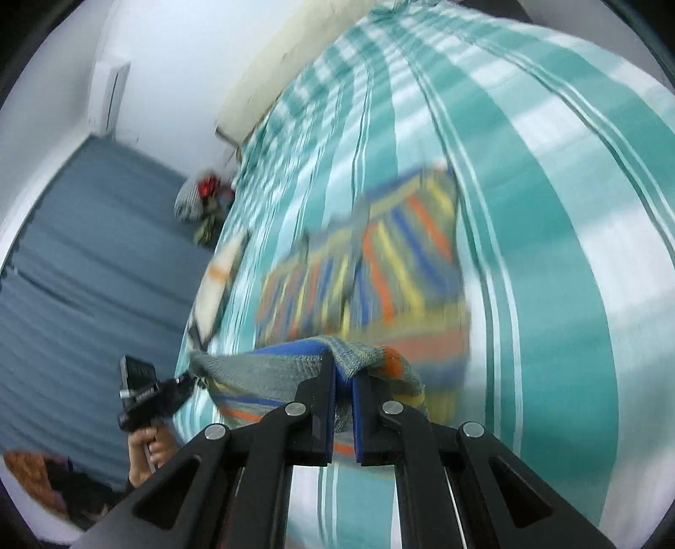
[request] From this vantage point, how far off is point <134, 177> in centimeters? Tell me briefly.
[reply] Roughly 168.1 cm from the viewpoint.
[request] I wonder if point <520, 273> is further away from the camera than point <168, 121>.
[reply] no
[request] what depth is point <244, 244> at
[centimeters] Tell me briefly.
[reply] About 84.3 cm.
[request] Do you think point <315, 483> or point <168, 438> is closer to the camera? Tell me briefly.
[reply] Closer: point <315, 483>
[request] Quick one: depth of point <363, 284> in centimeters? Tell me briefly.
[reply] About 29.2 cm.
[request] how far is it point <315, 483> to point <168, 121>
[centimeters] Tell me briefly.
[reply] Roughly 261.8 cm.
